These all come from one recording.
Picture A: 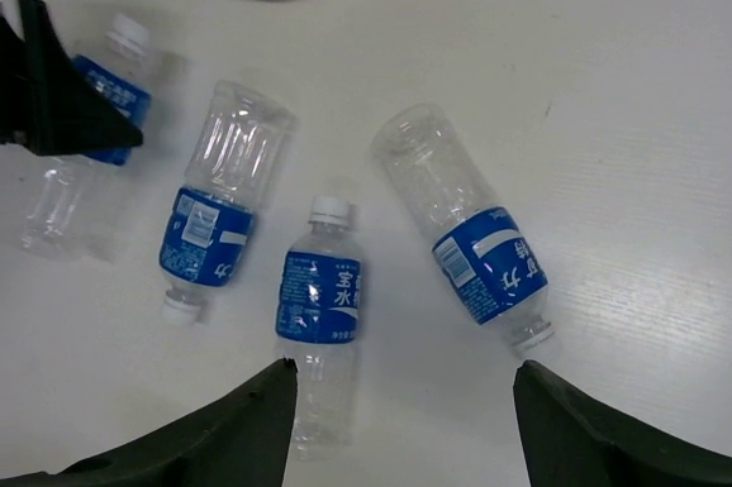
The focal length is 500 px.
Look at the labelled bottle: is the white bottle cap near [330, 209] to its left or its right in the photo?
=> Left
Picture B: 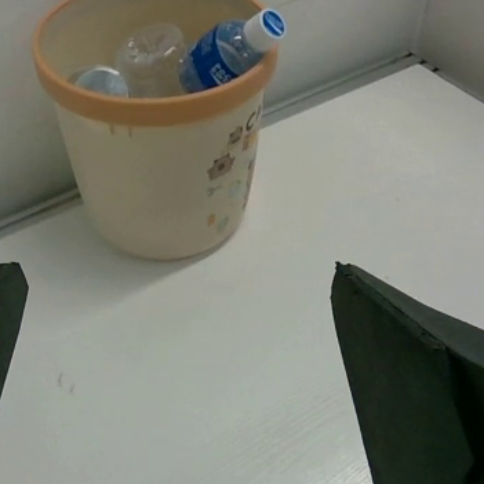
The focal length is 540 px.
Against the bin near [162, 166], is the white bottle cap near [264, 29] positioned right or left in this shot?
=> Right
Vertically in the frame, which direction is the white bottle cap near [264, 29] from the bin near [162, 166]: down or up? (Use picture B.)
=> Up
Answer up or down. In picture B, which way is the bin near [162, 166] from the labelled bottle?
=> Down
